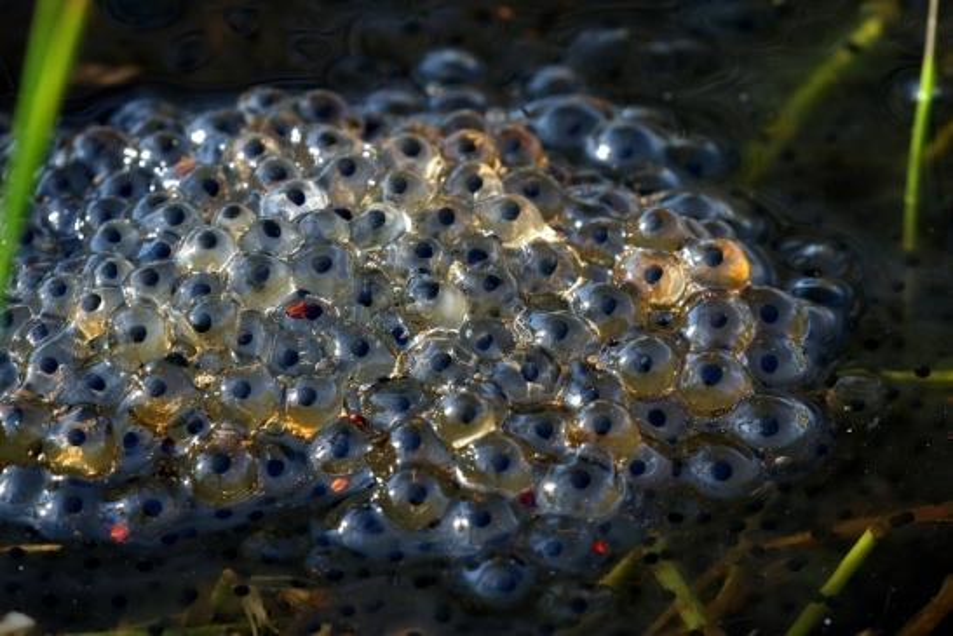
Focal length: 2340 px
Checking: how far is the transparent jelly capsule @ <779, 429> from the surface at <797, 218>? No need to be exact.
31 millimetres
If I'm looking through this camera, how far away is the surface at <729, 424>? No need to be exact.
230 millimetres
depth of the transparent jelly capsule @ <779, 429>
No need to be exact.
230 millimetres
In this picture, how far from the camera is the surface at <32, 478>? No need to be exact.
226 millimetres
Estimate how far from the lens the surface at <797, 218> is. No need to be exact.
252 millimetres
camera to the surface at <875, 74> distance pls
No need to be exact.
265 millimetres
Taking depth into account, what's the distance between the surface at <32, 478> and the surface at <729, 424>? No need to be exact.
68 millimetres
